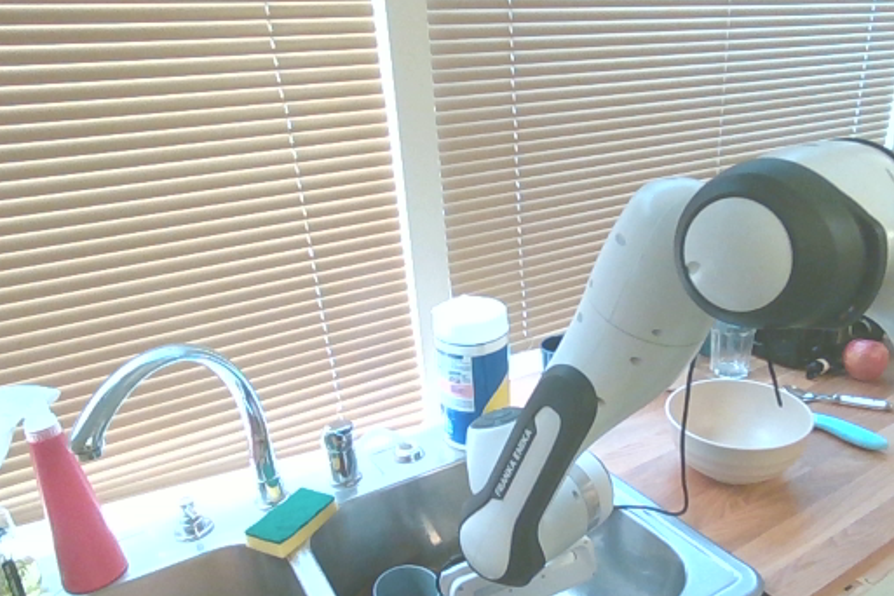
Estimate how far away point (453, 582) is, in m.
0.799
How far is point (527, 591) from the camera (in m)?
0.840
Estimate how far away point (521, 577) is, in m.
0.657
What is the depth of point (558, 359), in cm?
59.8
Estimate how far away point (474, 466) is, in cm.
77.4
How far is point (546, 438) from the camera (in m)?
0.598
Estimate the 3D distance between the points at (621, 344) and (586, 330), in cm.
3.4
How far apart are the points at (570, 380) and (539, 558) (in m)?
0.189
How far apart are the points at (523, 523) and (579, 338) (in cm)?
17.9
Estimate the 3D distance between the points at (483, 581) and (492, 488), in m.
0.214
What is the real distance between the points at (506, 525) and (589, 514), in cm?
11.0
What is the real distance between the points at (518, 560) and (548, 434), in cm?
13.5
